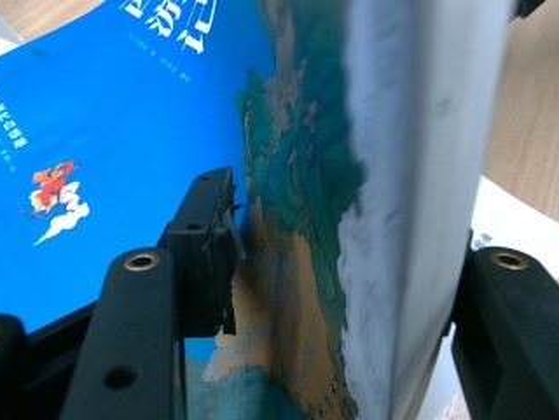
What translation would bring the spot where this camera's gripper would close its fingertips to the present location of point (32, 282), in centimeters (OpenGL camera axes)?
(-10.8, -2.3, -3.7)

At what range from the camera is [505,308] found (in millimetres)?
62

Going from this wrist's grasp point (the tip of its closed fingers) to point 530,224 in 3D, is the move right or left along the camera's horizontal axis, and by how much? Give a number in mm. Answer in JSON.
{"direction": "right", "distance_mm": 90}

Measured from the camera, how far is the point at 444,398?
11.9 centimetres

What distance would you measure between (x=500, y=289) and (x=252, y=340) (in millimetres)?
87

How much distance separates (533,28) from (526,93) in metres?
0.057

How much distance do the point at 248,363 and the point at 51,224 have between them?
0.345 ft

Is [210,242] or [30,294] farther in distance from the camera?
[30,294]

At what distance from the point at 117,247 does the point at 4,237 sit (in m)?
0.052

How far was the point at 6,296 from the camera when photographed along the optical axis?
0.147 metres

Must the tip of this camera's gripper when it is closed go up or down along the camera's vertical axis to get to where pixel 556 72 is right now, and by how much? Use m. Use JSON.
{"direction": "up", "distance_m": 0.077}

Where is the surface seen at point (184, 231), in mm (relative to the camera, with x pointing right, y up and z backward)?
(-19, -4, -77)

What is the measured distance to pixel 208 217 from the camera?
0.082m

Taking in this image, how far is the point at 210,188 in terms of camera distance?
9.7cm

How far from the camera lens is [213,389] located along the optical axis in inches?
4.97

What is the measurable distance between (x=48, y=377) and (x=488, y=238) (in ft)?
0.485

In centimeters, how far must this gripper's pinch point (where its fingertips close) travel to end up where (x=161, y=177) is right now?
8.5

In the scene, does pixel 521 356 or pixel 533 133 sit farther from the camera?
pixel 533 133

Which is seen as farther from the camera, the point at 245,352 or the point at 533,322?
the point at 245,352

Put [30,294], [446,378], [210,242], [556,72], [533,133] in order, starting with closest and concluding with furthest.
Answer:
[210,242] → [446,378] → [30,294] → [533,133] → [556,72]

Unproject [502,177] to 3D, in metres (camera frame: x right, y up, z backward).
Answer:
(0.096, 0.014, -0.163)

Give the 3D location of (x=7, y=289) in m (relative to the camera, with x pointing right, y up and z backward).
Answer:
(-0.109, -0.032, -0.148)

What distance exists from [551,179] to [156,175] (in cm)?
17.0

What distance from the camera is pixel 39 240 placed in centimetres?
15.9

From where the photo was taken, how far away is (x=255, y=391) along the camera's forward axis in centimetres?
12.3

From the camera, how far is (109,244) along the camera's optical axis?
157mm

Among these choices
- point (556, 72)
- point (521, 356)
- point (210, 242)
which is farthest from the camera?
point (556, 72)
